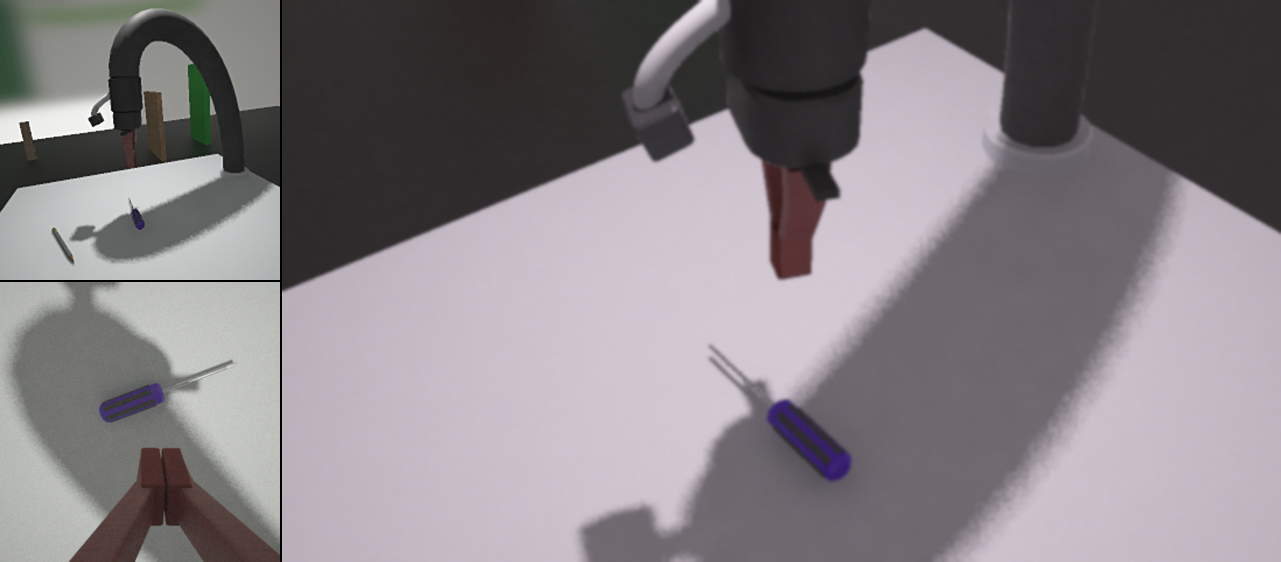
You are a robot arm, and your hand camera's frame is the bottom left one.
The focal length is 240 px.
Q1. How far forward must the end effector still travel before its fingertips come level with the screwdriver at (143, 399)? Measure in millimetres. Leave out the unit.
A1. 118

